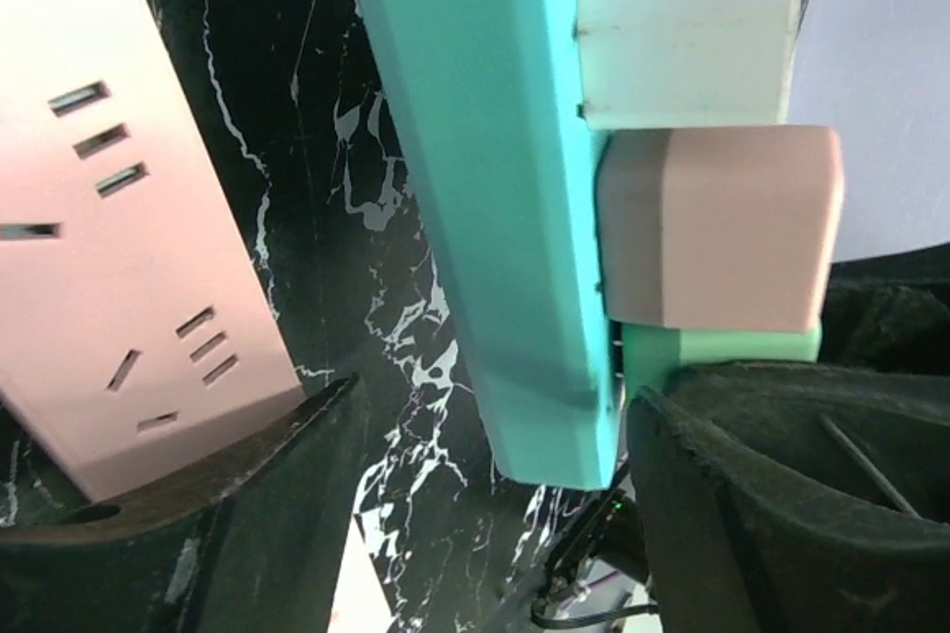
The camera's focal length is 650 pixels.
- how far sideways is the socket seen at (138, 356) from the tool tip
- 5.8 centimeters to the left.
